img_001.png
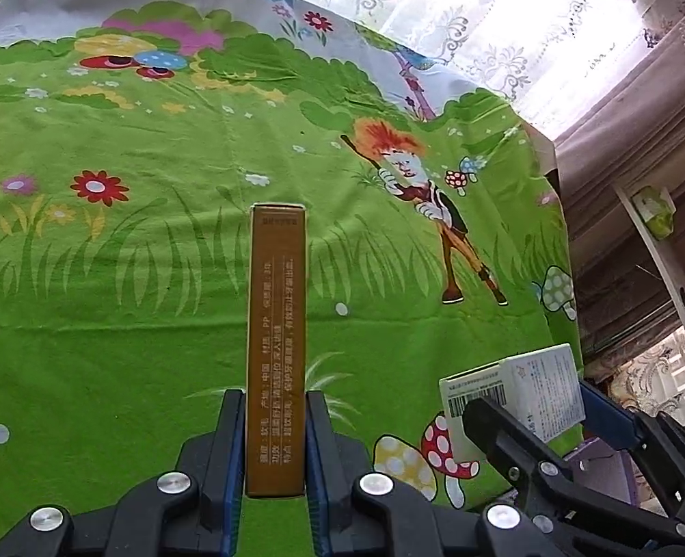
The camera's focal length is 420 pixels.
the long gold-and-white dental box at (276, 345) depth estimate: 104 millimeters
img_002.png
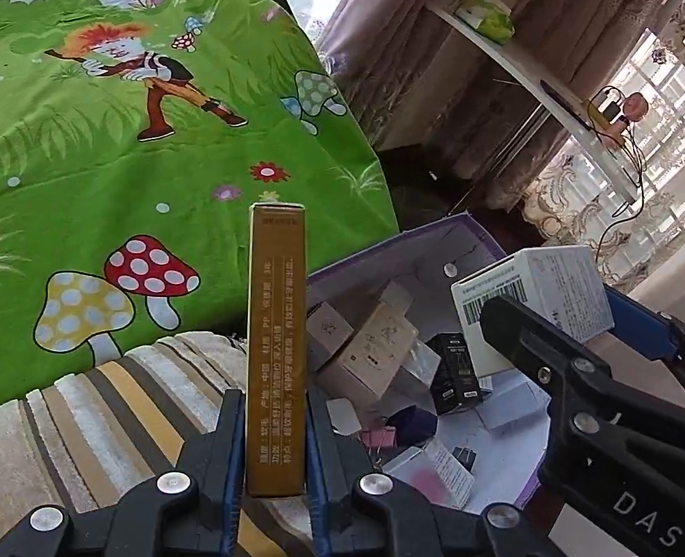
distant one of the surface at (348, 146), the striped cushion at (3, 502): the surface at (348, 146)
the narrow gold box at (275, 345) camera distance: 105 millimeters
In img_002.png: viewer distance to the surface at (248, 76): 415 millimeters
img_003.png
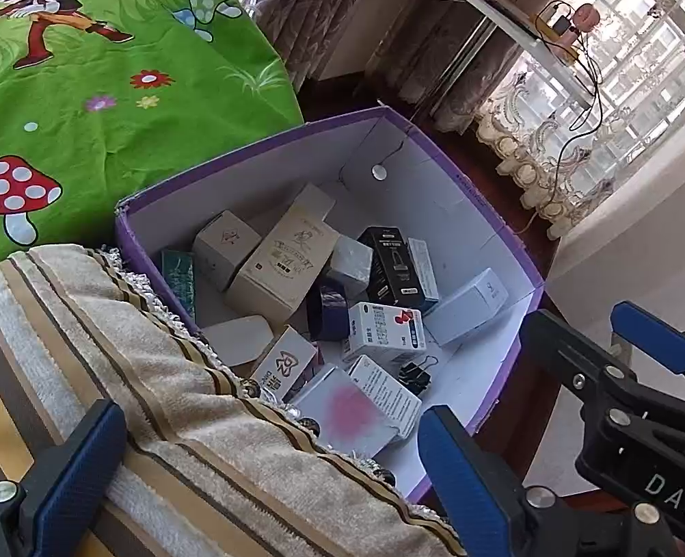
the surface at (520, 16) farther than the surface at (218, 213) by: 648 millimeters
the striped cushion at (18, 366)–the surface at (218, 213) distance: 245 millimeters
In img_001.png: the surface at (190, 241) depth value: 264 millimeters
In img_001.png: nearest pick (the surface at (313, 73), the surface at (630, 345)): the surface at (313, 73)
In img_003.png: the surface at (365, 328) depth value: 350 millimeters
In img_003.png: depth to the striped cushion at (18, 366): 96 millimeters
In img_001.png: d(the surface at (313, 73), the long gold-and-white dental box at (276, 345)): 469 millimeters
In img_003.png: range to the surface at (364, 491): 112 millimeters
